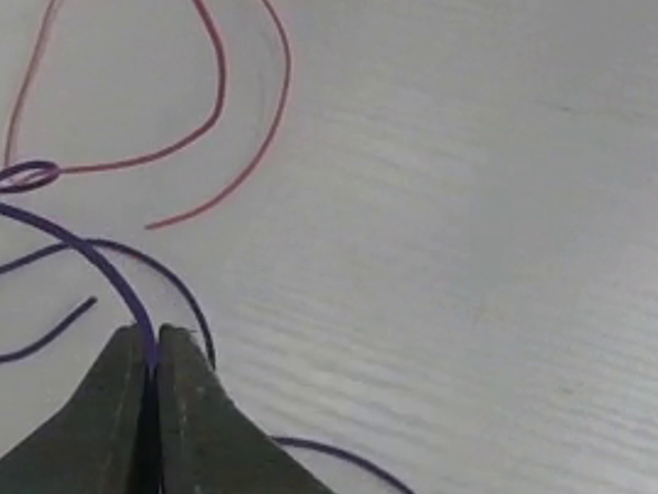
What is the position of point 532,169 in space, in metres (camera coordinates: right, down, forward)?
(0.050, -0.020, 0.256)

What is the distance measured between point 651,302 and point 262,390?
9.7 centimetres

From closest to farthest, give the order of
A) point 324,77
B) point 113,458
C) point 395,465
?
1. point 113,458
2. point 395,465
3. point 324,77

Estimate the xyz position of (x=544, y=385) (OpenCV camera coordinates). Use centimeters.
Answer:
(5.0, 3.3, 24.2)

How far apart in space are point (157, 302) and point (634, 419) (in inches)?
4.63

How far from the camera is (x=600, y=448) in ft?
0.784

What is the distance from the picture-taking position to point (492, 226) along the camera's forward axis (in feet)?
0.824

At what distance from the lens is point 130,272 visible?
0.797ft

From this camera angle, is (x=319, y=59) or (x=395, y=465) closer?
(x=395, y=465)

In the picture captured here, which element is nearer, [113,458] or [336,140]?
[113,458]

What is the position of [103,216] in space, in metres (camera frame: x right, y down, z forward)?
(-0.059, -0.008, 0.247)

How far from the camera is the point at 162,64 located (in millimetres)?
258

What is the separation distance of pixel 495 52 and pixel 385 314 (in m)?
0.077

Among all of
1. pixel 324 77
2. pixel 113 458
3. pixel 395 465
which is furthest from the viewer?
pixel 324 77

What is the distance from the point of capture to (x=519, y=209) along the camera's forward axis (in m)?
0.253

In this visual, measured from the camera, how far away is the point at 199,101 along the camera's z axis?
0.256 metres

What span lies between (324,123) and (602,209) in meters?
0.073

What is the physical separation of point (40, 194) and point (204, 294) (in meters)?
0.052

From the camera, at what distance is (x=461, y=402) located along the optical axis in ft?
0.787

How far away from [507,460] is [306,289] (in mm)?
62

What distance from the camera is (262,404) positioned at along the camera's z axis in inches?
9.33

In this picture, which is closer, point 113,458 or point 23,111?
point 113,458

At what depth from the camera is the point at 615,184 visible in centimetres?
25.6
